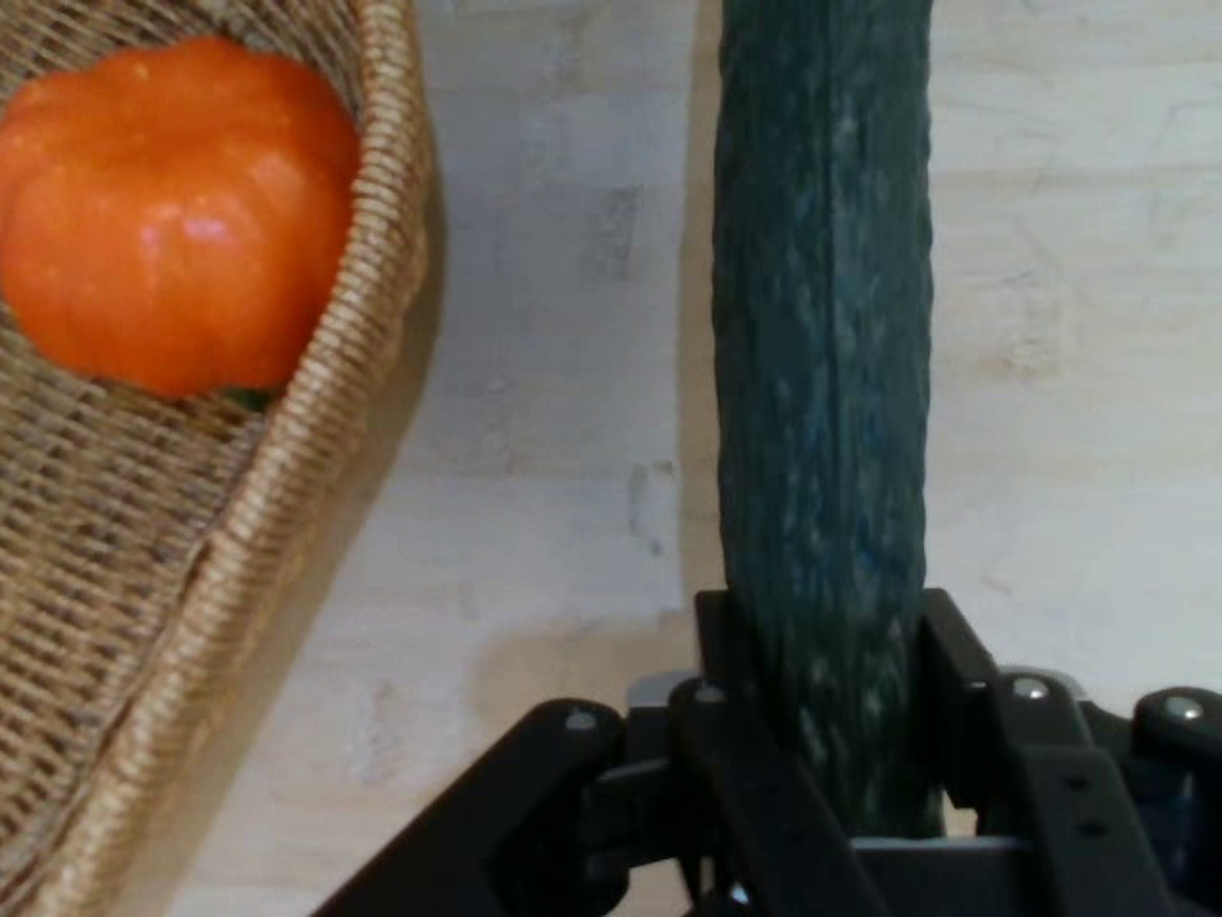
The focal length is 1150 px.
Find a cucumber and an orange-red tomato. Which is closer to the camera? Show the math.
Cucumber: at (821, 172), depth ≈ 15.8 cm
Orange-red tomato: at (176, 180), depth ≈ 22.1 cm
Compare the depths: 15.8 < 22.1
Answer: cucumber
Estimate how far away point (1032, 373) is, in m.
0.26
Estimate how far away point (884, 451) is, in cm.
15.7
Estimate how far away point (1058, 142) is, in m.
0.27
